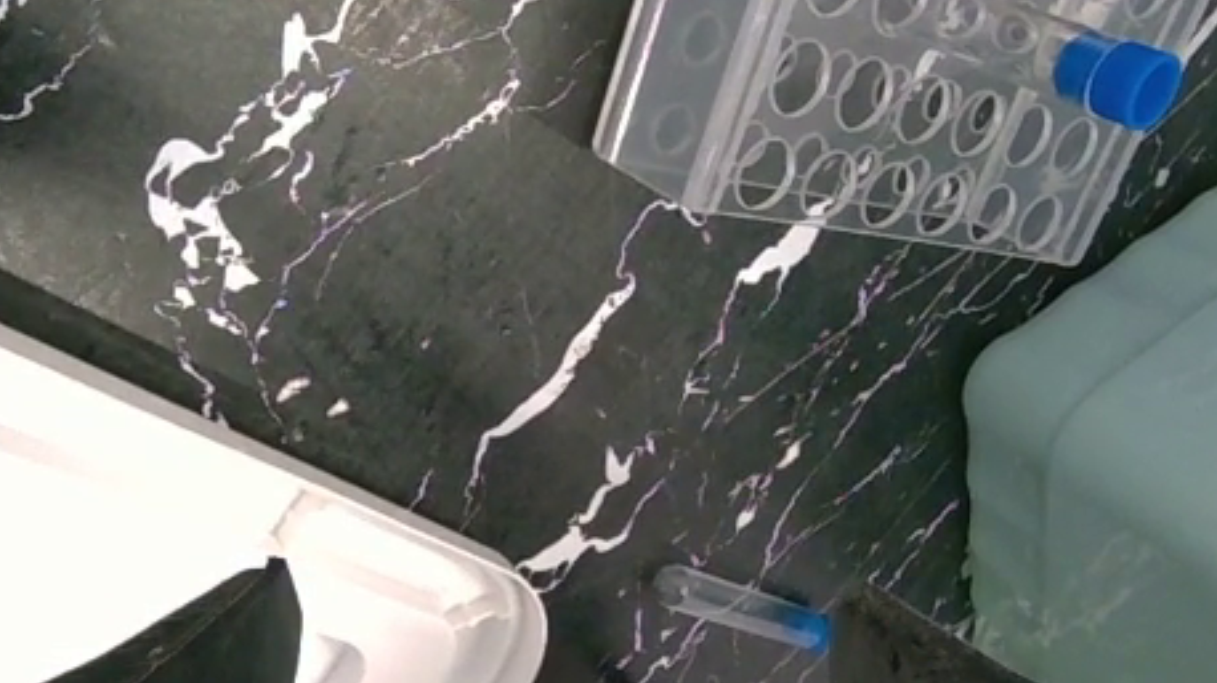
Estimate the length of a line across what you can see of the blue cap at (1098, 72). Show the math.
Actual size ~ 2.0 cm
Edges: (1056, 58), (1174, 98)
Apparent size = sqrt((1174 - 1056)**2 + (98 - 58)**2) = 125 px
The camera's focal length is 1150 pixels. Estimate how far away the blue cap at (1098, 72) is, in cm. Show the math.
Distance = focal length * actual size / apparent size = 1150 * 2.0 / 125 = 18.4 cm
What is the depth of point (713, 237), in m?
0.270
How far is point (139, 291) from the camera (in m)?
0.203
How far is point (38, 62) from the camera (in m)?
0.176
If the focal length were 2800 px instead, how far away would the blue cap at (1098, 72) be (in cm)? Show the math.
Distance = focal length * actual size / apparent size = 2800 * 2.0 / 125 = 44.8 cm
